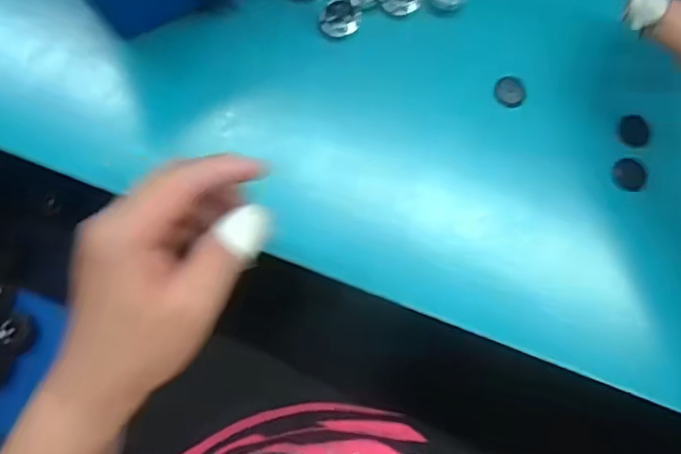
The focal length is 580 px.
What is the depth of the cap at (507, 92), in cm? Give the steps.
Opposite edges: (493, 92), (526, 92)
Actual span ~ 2.2 cm
Span in the image = 526 - 493 = 33 px
Depth = focal length * actual span / span in the image = 580 * 2.2 / 33 = 38.7 cm
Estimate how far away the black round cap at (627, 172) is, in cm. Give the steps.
Opposite edges: (611, 174), (648, 175)
Actual span ~ 2.3 cm
Span in the image = sqrt((648 - 611)**2 + (175 - 174)**2) = 37 px
Depth = focal length * actual span / span in the image = 580 * 2.3 / 37 = 36.1 cm
